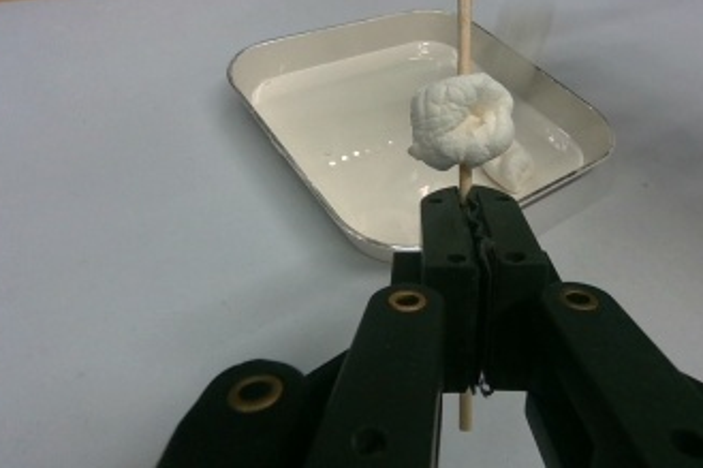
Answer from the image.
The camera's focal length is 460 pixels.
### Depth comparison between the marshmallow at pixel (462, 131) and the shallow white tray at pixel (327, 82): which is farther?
The shallow white tray is the more distant one.

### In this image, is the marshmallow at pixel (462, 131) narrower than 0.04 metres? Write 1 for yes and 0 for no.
1

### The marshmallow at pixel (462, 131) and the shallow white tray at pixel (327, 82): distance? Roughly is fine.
Roughly 16 centimetres.

